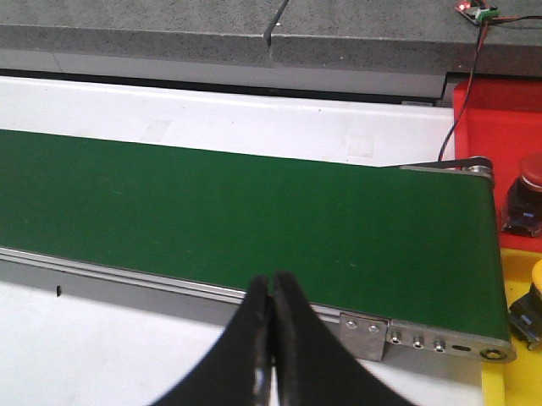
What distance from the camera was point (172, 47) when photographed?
1.883 ft

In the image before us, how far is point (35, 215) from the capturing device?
15.53 inches

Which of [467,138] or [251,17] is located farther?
[251,17]

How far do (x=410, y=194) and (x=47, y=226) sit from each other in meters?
0.325

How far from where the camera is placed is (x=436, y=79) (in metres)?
0.525

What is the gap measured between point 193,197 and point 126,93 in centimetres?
33.9

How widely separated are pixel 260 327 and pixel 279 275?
26 mm

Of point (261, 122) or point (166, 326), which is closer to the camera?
point (166, 326)

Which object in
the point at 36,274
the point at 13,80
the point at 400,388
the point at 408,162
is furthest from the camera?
the point at 13,80

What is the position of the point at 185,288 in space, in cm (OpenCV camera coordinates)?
(-6.5, 7.6, 33.1)

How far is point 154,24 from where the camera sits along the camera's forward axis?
57.3cm

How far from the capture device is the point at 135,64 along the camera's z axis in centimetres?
63.1

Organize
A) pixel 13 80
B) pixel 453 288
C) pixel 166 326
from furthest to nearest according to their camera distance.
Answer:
pixel 13 80
pixel 166 326
pixel 453 288

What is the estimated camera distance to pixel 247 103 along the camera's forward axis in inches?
23.46

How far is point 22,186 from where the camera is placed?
0.424m

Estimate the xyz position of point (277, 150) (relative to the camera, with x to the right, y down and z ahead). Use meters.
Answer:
(0.011, -0.053, 0.523)

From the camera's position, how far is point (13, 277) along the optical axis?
0.435 meters

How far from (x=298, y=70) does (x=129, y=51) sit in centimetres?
24.4

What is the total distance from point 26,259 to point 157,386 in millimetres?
160

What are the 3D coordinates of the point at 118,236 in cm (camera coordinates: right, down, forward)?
(-13.0, 3.8, 36.5)

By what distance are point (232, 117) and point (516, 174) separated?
1.149 ft

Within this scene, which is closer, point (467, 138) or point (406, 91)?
point (467, 138)

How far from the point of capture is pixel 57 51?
640 mm
